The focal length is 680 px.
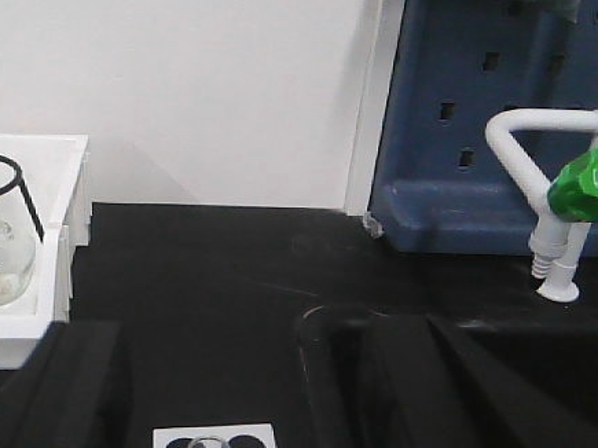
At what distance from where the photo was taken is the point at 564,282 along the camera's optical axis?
0.710 m

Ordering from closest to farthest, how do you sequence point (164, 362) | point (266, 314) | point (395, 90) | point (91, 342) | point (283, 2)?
point (91, 342), point (164, 362), point (266, 314), point (283, 2), point (395, 90)

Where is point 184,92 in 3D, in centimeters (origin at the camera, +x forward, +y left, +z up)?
(71.9, 12.2, 14.1)

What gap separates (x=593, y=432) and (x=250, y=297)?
0.580 meters

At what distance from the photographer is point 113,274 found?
2.185 feet

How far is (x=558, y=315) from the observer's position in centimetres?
69.3

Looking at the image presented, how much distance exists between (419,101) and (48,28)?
1.284 ft

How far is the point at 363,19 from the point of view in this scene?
0.703 m

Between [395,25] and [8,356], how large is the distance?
0.482m

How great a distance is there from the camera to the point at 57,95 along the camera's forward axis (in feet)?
2.296

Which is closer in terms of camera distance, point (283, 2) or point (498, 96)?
point (283, 2)

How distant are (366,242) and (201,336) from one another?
0.782 feet

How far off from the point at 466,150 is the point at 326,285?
0.751ft

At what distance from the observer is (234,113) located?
0.739 m

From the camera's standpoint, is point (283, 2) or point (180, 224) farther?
point (180, 224)

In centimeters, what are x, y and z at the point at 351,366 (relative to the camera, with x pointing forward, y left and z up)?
(61.1, -4.5, -12.4)

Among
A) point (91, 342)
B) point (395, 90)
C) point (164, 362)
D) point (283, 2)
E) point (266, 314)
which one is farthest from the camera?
point (395, 90)

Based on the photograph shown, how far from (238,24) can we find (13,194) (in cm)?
28.4

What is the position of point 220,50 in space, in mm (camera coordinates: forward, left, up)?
(698, 82, 182)

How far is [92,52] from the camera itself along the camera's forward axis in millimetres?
680

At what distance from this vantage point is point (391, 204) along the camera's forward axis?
74.7 cm

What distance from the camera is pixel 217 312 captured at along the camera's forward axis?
634mm

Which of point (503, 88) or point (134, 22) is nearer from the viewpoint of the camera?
point (134, 22)
